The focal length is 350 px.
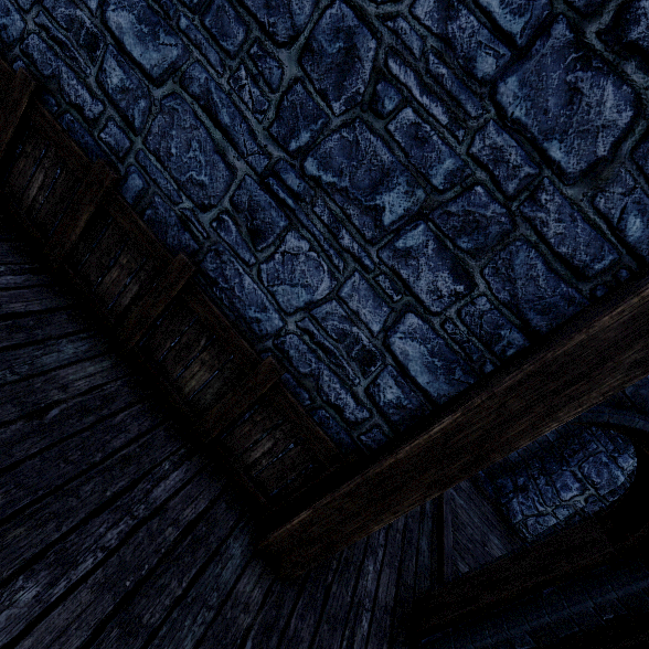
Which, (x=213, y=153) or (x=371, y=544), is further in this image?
(x=371, y=544)

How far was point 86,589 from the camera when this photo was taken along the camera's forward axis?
193cm

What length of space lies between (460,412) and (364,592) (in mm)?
2357

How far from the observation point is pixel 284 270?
98.6 inches

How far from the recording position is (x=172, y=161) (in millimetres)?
2606

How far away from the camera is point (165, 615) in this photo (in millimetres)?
2096

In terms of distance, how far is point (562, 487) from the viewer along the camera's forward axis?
6242 millimetres

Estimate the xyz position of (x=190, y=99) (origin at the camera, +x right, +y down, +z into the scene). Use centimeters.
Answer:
(-91, -154, 247)

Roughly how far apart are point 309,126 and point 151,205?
4.44 feet

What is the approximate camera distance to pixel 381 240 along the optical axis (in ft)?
7.39

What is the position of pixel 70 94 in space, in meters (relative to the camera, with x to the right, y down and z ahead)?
(-1.93, -1.75, 2.76)

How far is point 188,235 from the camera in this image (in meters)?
2.69

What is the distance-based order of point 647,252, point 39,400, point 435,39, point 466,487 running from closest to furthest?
point 647,252
point 435,39
point 39,400
point 466,487

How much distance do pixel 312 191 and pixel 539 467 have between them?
7.55 metres

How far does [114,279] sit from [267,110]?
6.00ft

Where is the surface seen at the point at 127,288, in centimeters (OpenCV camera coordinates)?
(-161, -29, 296)

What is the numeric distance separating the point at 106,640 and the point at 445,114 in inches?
133

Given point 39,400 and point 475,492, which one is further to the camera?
point 475,492

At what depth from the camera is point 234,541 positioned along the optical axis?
8.84ft

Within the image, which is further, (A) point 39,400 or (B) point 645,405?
(A) point 39,400

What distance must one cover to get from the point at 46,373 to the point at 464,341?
287 centimetres

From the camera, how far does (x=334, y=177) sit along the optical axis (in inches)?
89.2

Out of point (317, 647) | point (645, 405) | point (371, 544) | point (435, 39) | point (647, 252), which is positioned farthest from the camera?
point (371, 544)
